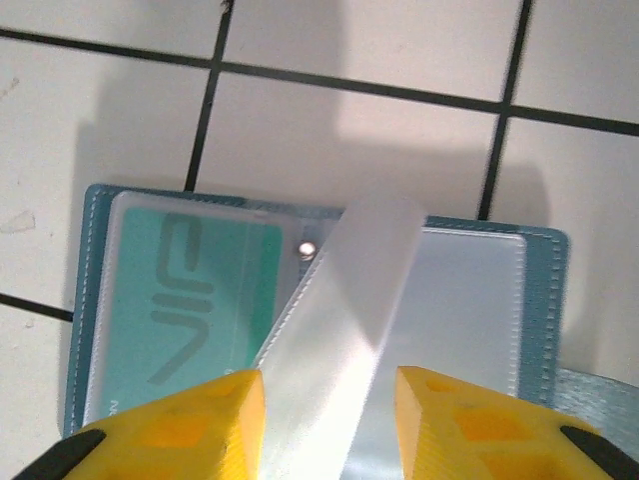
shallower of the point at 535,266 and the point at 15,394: the point at 535,266
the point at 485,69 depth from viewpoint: 0.13 m
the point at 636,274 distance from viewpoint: 0.12 m
